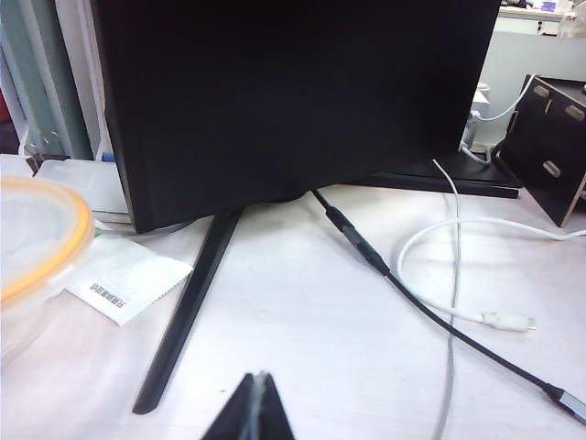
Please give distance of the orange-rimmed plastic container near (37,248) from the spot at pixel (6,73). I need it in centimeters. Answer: 22.5 cm.
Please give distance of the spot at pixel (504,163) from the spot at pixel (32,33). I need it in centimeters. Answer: 56.8 cm.
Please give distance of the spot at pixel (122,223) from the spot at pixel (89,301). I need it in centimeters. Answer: 10.3 cm.
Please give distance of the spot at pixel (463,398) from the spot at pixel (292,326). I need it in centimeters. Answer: 12.0 cm.
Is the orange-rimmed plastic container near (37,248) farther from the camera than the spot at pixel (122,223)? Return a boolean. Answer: False
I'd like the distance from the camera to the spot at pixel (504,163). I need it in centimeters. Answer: 58.3 cm.
